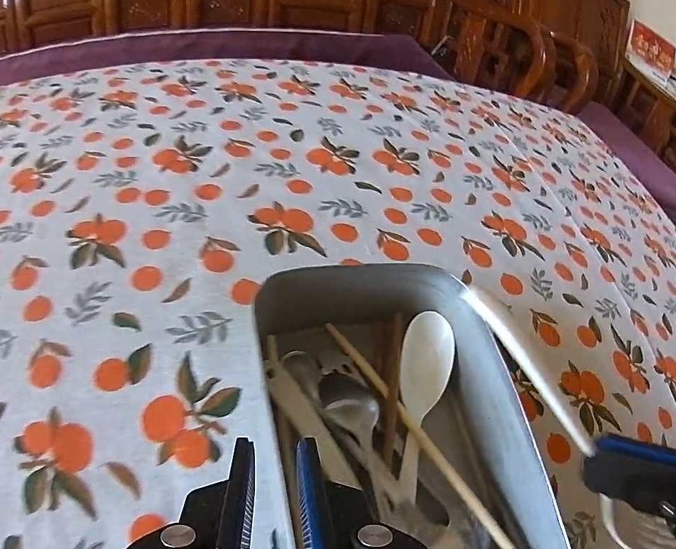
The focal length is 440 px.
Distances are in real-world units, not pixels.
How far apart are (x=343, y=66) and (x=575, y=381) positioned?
51.8 cm

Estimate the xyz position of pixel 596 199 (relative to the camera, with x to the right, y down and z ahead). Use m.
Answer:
(0.338, -0.109, 0.496)

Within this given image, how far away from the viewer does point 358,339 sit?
0.862ft

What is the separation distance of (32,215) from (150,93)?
0.235 m

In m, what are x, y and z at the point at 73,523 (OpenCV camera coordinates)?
(-0.127, 0.118, 0.157)

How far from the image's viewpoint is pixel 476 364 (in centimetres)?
23.1

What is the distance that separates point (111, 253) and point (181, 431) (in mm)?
144

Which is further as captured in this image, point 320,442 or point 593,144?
point 593,144

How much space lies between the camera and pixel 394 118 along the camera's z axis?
496 mm

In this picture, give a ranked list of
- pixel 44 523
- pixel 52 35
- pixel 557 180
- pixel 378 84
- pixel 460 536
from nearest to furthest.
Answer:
pixel 44 523 → pixel 460 536 → pixel 557 180 → pixel 378 84 → pixel 52 35

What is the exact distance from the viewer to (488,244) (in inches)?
14.32

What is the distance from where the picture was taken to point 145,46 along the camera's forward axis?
867 millimetres

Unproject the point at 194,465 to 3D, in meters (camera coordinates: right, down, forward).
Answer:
(-0.070, 0.094, 0.194)

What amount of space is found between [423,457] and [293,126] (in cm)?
34.4

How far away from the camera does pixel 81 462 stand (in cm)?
17.9

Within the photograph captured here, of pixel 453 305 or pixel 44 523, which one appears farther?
pixel 453 305

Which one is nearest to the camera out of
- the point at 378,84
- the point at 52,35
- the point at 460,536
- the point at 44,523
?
the point at 44,523

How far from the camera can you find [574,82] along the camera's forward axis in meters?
0.785

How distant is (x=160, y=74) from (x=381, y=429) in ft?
1.678

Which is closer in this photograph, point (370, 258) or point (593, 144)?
point (370, 258)

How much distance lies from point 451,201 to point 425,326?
0.181 metres

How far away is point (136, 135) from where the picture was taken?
1.264ft

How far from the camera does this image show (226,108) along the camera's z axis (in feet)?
1.459
